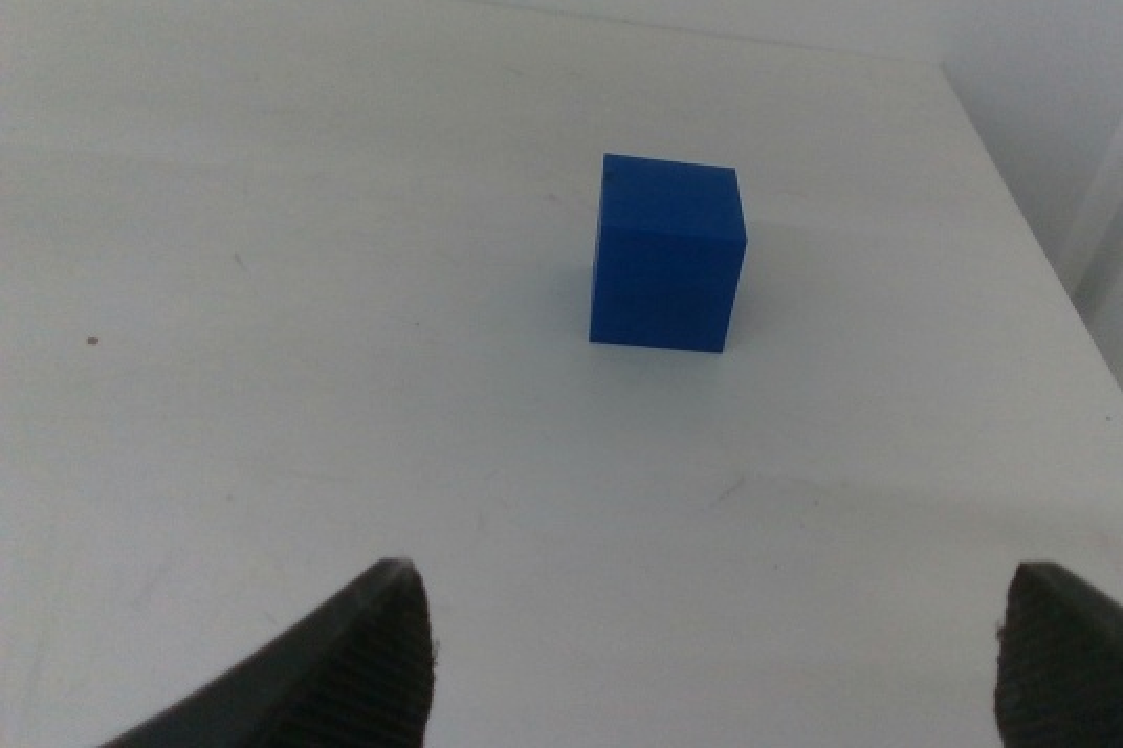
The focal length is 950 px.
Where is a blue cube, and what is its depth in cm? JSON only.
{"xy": [669, 258], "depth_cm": 33.0}
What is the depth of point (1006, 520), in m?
0.32
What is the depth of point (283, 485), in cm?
27.3
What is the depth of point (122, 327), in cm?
30.8
